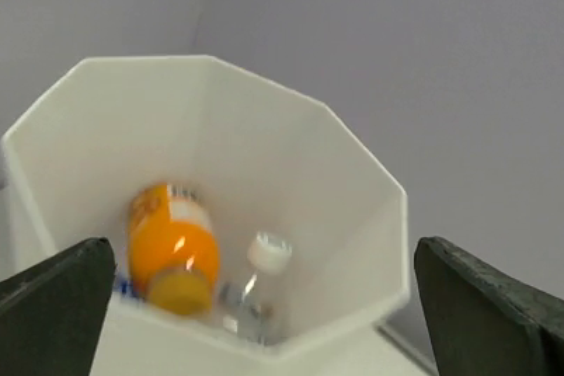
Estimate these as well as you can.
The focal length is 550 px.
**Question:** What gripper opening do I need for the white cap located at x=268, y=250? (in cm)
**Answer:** Roughly 3.1cm.

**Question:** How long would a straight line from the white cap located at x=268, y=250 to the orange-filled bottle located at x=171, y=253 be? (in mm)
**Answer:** I'd say 74mm.

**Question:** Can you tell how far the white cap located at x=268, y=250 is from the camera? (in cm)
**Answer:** 39.6cm or so.

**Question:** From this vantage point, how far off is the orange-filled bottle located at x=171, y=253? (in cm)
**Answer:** It's 35.5cm away.

